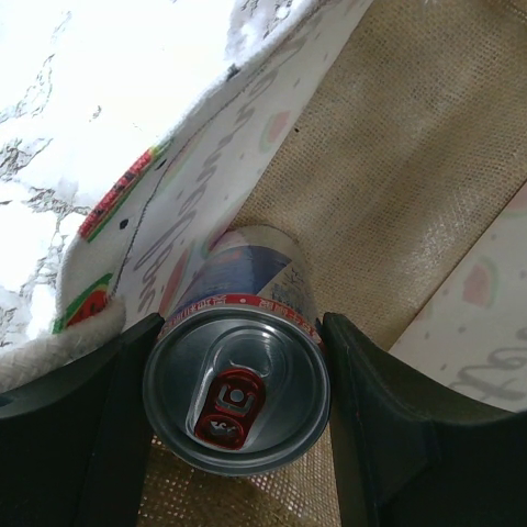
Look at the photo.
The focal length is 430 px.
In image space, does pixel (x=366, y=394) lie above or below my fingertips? Pixel (x=366, y=394) appears below the fingertips in the picture.
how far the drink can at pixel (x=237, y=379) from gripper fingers Around 3.8 cm, I'd say.
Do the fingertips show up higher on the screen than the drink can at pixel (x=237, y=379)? Yes.
